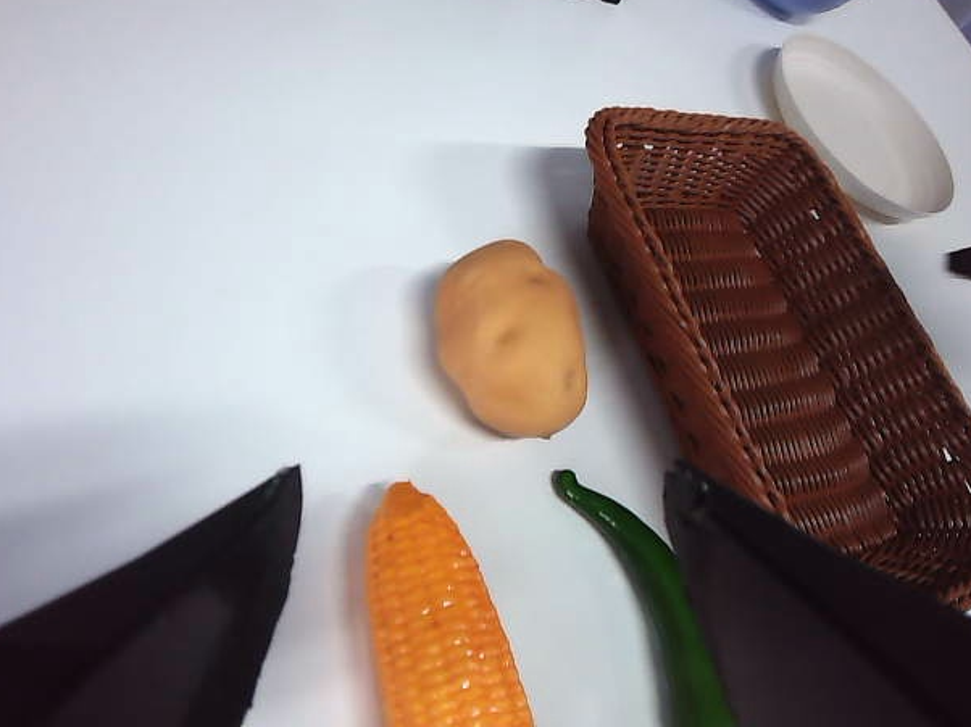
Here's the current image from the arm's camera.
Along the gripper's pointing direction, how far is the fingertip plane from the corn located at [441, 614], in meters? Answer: That'd be 0.087m.
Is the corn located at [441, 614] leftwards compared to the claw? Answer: yes
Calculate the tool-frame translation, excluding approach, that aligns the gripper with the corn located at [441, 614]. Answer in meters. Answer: Go 0.015m to the left and 0.104m down.
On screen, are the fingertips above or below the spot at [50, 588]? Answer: The fingertips appear above the spot at [50, 588] in the image.
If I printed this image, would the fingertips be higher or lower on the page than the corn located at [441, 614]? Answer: In the image, the fingertips appear higher than the corn located at [441, 614].
